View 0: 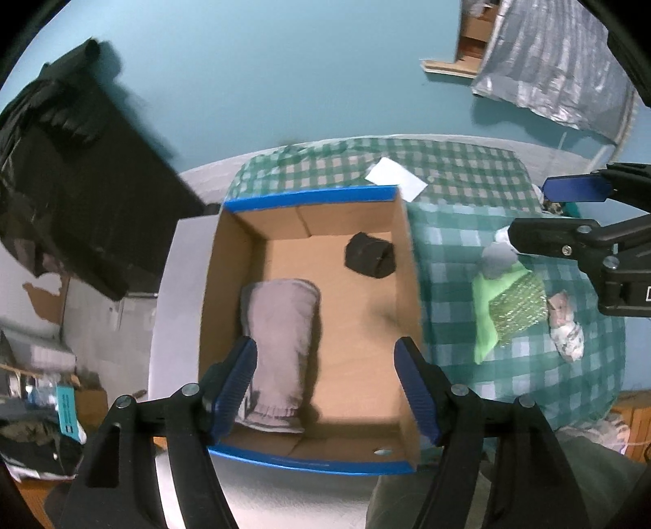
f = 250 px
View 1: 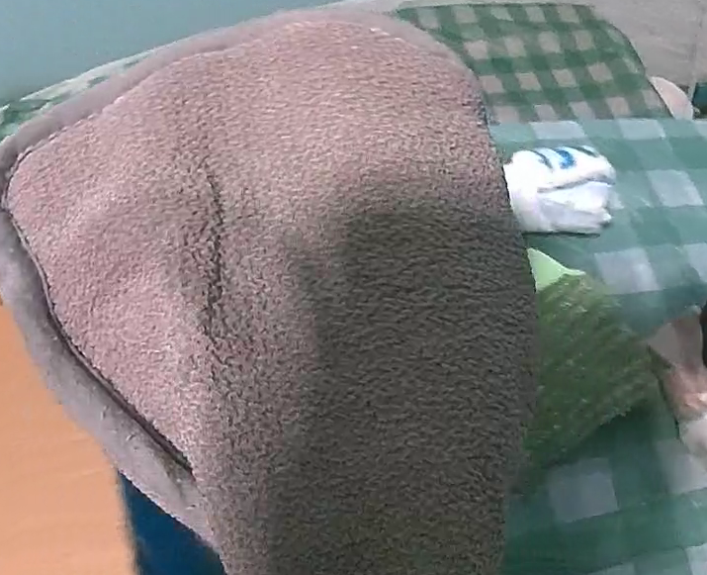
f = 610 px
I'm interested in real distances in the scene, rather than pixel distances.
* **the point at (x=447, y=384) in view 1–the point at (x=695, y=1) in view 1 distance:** 124.5 cm
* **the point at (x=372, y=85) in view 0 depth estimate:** 60.4 cm
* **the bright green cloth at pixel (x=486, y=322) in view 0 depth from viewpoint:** 29.8 cm
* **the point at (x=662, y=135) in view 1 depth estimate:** 39.8 cm
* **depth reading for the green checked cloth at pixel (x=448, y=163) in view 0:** 77.8 cm
